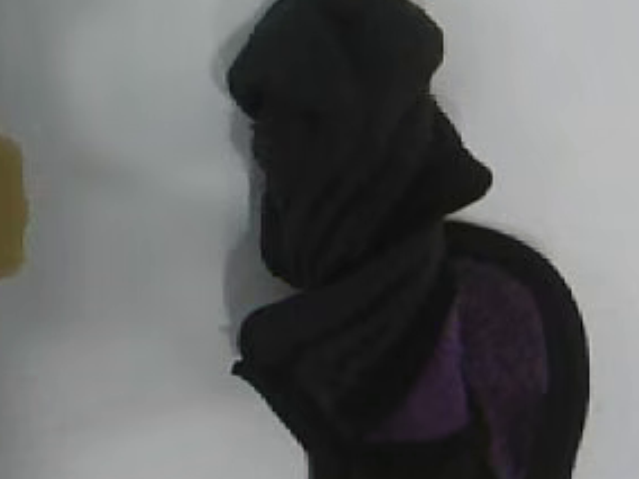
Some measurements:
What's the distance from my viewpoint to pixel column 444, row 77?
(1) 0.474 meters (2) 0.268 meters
2

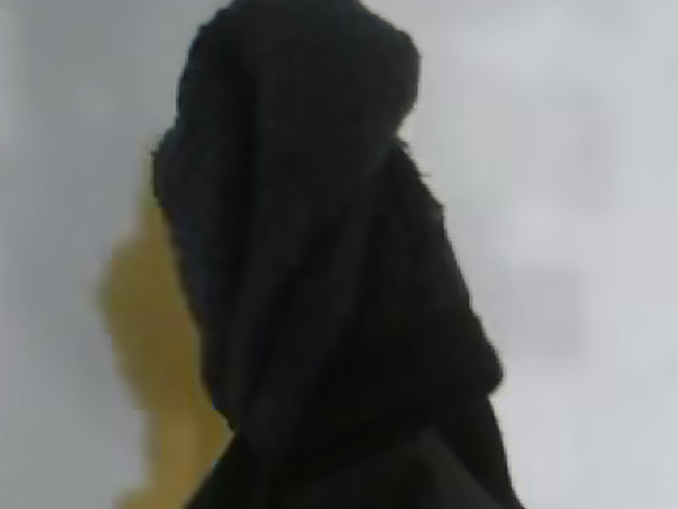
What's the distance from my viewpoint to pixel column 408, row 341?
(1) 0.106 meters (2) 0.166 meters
1

